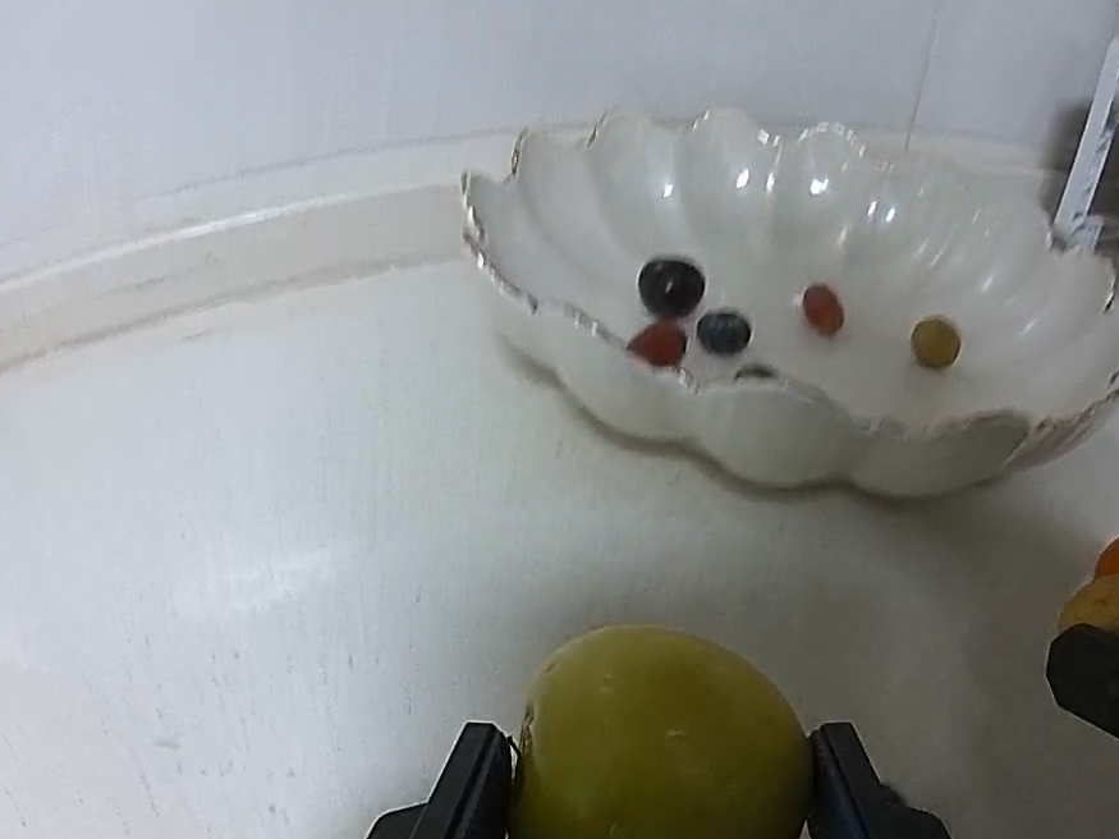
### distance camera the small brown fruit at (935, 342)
Roughly 32.4 centimetres.

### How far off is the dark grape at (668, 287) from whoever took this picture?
Roughly 32.6 centimetres.

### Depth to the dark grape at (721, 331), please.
Roughly 31.4 centimetres.

